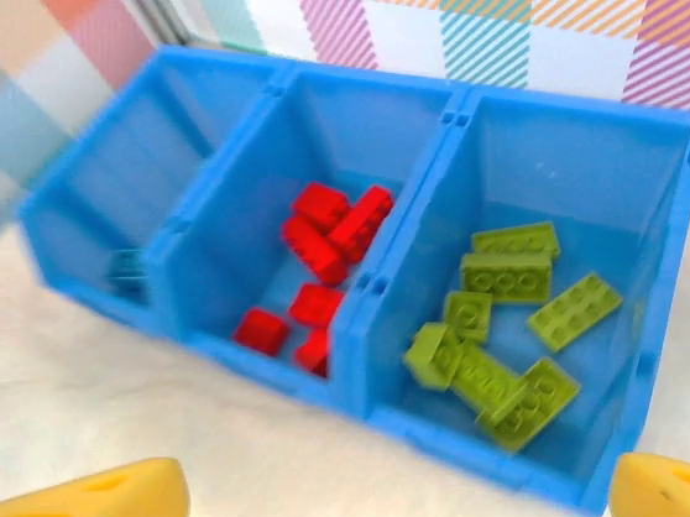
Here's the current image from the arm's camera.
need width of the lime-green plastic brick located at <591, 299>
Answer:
3.0 cm wide.
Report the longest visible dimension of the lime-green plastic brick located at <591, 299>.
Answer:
I'd guess 6.4 cm.
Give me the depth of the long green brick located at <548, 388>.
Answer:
Maybe 32.0 cm.
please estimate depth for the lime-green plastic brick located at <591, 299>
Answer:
The depth is 35.2 cm.
